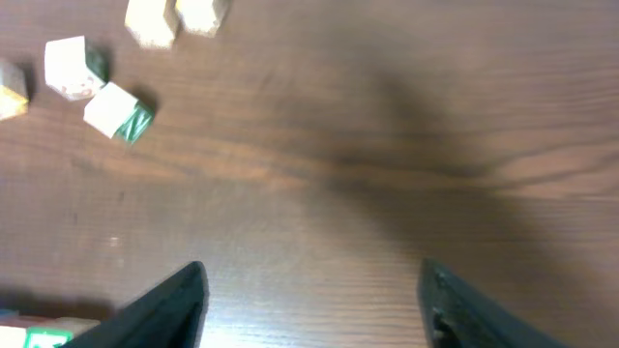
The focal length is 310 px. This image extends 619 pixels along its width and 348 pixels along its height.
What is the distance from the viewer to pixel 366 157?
26.4 centimetres

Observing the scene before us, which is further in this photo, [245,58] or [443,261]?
[245,58]

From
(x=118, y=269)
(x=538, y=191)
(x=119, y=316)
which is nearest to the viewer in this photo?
(x=119, y=316)

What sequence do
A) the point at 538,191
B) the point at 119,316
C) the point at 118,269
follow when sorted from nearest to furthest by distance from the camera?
the point at 119,316 → the point at 118,269 → the point at 538,191

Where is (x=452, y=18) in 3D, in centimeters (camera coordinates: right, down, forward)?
(14.1, -14.9, 30.2)

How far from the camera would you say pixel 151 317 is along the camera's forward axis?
0.063m

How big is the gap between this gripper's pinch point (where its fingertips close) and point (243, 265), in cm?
15.7

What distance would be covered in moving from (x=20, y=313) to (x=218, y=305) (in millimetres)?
144

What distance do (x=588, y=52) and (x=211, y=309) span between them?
0.404m

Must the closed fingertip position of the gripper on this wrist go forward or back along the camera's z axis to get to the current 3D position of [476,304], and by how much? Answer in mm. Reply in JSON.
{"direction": "back", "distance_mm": 28}

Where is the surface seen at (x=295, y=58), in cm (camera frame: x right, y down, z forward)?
(-1.0, -10.5, 28.7)

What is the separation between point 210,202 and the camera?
25.1 cm

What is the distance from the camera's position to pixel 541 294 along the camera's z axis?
237mm

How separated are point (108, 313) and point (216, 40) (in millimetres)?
244

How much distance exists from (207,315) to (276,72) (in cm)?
20.7

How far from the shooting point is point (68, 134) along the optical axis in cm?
26.4

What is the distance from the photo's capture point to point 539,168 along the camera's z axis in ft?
0.863

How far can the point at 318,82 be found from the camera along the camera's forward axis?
0.281 m

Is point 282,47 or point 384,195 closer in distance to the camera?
point 384,195

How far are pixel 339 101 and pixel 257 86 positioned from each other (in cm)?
7.4

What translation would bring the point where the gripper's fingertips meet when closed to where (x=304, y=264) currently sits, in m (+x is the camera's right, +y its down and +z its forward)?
(-0.002, 0.035, 0.146)

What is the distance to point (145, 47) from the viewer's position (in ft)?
0.943

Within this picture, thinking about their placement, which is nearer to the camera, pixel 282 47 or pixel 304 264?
pixel 304 264

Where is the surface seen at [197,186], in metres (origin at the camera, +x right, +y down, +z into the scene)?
(-0.088, 0.011, 0.254)

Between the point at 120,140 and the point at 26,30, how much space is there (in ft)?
0.490

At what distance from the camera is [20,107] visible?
10.44 inches

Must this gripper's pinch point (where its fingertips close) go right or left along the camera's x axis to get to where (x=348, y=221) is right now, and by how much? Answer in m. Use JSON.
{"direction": "right", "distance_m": 0.033}
